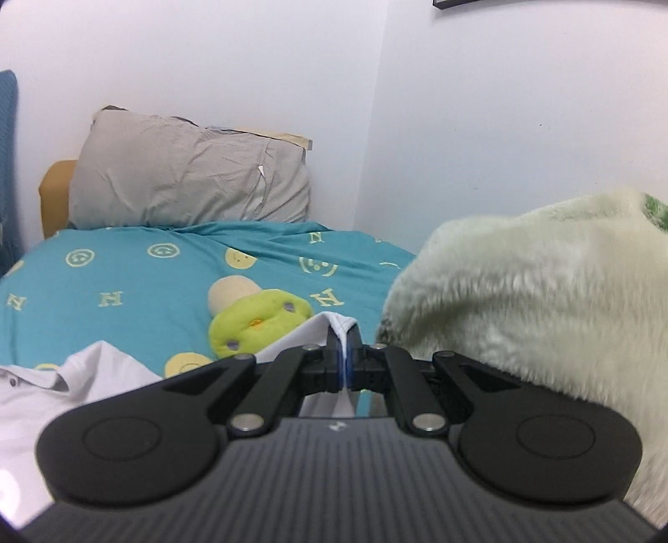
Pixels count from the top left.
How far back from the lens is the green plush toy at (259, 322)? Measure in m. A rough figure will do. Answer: 0.35
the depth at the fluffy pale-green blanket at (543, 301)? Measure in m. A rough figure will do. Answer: 0.07
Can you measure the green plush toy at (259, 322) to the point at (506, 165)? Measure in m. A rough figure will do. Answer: 0.62
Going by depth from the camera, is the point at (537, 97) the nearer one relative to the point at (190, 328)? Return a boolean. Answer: False
